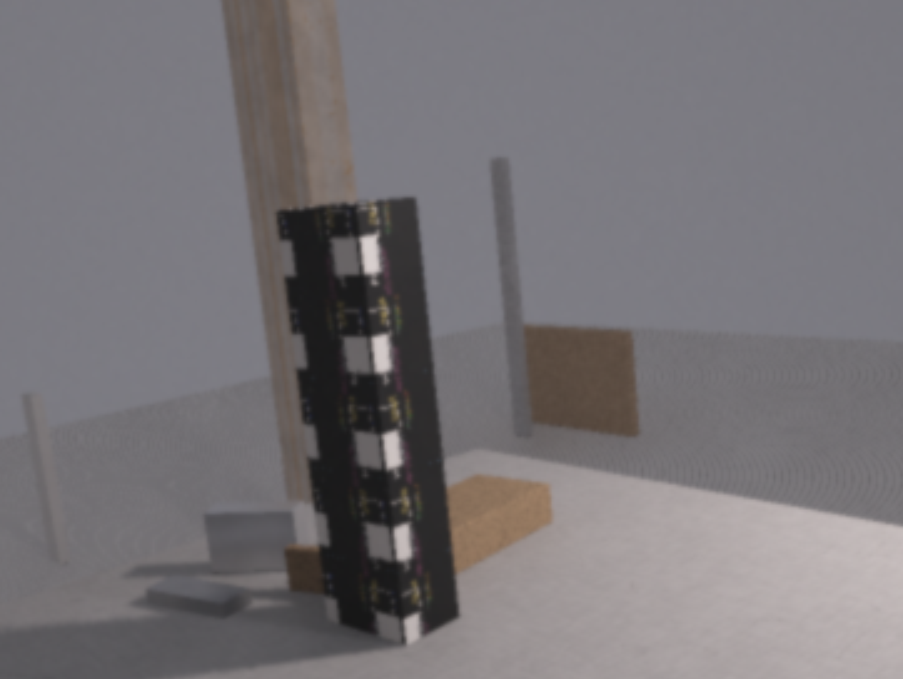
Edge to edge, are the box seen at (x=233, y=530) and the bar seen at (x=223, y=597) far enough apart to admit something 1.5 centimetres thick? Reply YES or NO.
YES

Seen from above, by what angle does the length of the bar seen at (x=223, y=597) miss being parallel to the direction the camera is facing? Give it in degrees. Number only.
56

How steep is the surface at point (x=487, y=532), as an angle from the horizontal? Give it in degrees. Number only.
89

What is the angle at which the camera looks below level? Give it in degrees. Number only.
9

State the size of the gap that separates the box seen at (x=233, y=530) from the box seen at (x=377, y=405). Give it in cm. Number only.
8.5

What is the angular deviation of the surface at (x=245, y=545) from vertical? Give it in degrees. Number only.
0

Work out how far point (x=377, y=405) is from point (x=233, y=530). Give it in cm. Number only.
22.4

